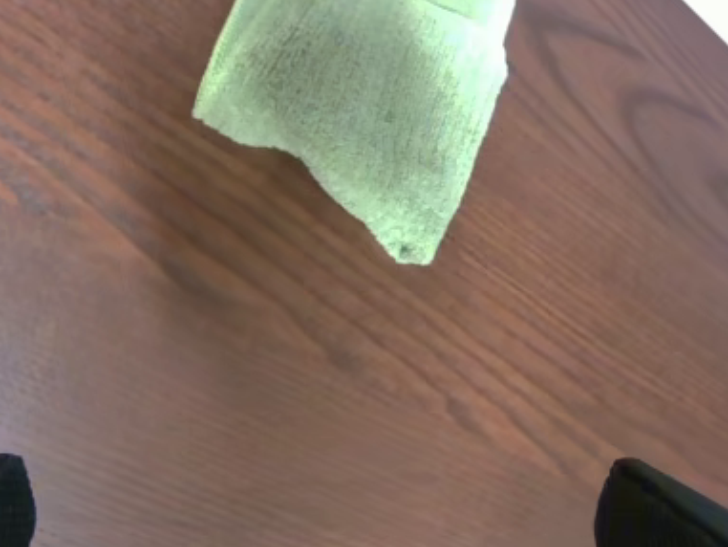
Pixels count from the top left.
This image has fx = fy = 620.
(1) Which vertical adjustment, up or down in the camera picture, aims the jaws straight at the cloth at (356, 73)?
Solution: up
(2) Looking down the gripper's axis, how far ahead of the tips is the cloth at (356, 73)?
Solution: approximately 23.3 centimeters
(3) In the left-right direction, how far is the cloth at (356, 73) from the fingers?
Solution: right by 2.2 centimeters
